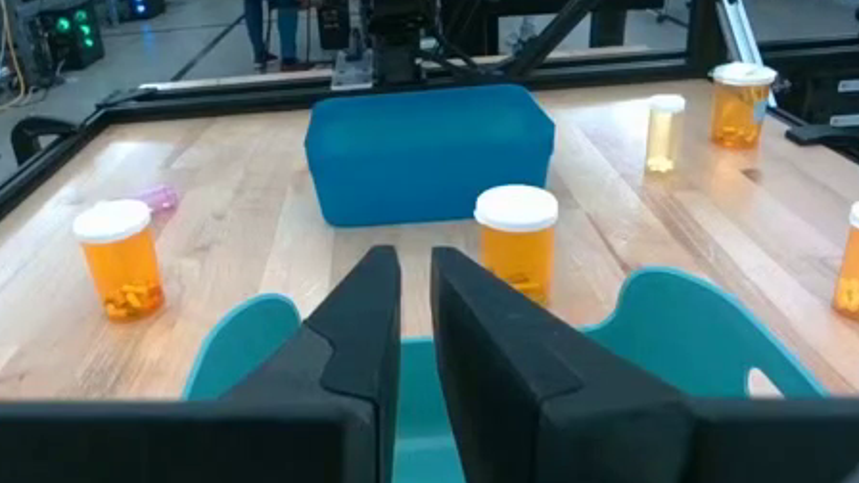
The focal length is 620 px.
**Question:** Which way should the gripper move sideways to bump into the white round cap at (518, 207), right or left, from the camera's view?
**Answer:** Right.

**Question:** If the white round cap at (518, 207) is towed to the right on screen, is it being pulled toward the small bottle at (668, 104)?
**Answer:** Yes.

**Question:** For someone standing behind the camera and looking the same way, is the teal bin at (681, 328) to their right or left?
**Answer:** Right.

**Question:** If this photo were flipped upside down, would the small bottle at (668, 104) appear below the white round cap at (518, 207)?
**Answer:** Yes.

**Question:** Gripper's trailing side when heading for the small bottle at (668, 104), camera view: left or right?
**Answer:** Left.

